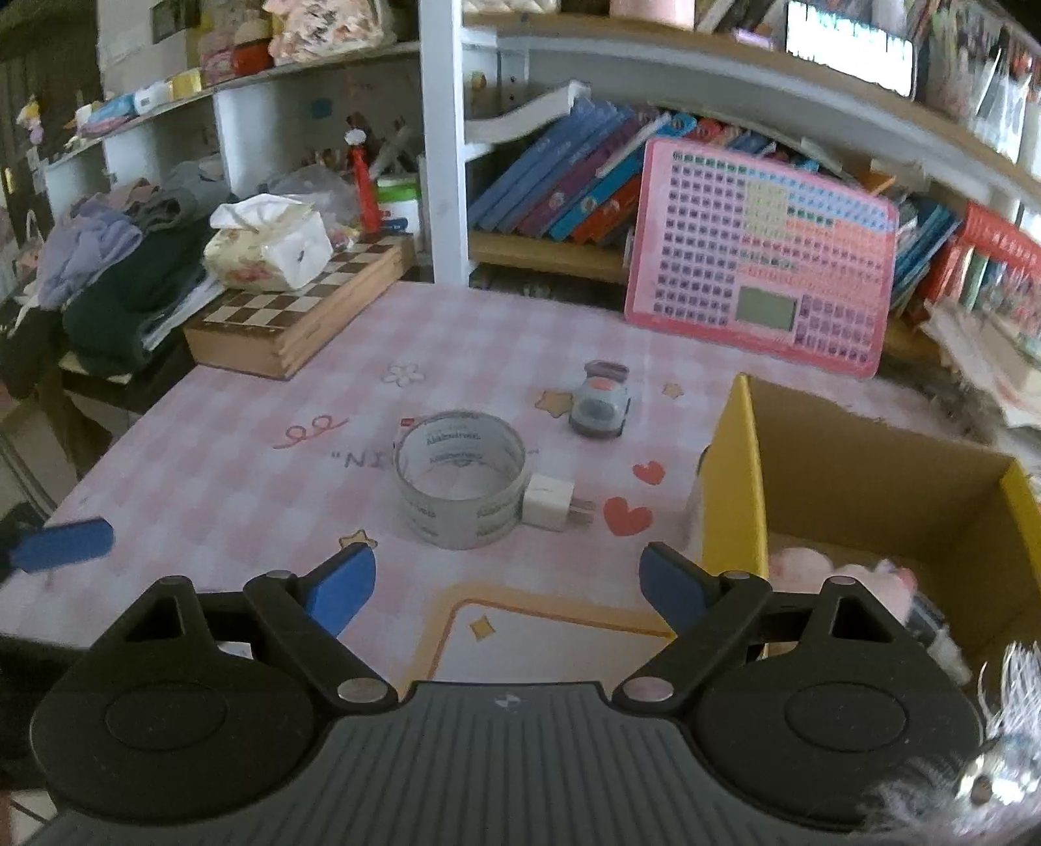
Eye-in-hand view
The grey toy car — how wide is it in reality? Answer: 4.4 centimeters
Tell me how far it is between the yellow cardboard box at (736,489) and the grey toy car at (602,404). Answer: 16.3 centimeters
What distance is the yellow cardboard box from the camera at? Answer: 20.4 centimeters
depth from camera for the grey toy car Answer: 35.7 centimeters
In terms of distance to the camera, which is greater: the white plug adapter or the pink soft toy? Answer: the white plug adapter
